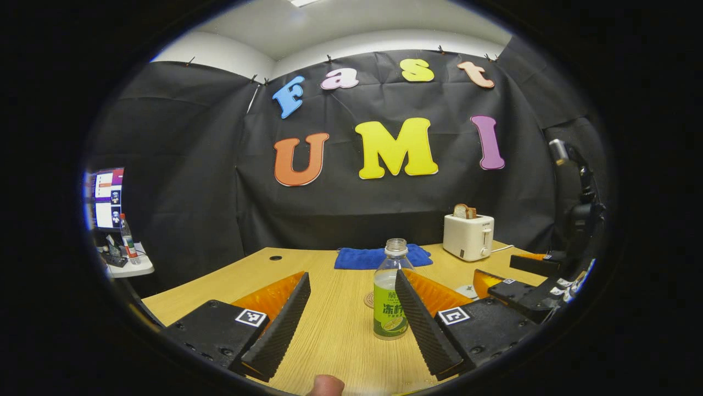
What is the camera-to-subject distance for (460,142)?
640 mm

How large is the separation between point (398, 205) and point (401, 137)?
12.95 inches

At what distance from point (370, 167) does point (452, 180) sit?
35.9 centimetres

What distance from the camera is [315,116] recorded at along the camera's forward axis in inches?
31.07

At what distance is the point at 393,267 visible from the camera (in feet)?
0.625

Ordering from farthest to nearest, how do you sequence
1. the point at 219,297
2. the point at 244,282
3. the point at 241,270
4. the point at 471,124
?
the point at 471,124 → the point at 241,270 → the point at 244,282 → the point at 219,297

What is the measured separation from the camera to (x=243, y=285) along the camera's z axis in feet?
1.231

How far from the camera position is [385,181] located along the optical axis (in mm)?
691

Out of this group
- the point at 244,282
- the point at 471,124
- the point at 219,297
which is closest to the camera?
the point at 219,297

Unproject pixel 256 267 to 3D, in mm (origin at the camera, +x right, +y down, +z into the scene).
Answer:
(-328, 258, 512)

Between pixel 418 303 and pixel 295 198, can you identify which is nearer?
pixel 418 303

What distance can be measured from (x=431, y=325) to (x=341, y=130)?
32.43 inches

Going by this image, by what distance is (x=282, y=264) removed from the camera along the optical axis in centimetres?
56.1

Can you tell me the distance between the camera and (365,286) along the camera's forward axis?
1.324ft

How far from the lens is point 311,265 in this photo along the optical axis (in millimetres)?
556

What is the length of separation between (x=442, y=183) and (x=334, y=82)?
841 millimetres

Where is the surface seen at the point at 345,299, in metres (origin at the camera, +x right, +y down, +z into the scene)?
(-0.011, 0.251, 0.345)

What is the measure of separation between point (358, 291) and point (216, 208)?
2.555 feet

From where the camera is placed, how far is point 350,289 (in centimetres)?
39.7

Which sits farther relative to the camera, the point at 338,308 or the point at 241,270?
the point at 241,270

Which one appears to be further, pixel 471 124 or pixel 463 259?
pixel 471 124

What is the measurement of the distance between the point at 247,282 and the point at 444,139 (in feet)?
3.130

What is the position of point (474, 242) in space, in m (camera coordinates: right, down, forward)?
(0.382, 0.140, 0.432)
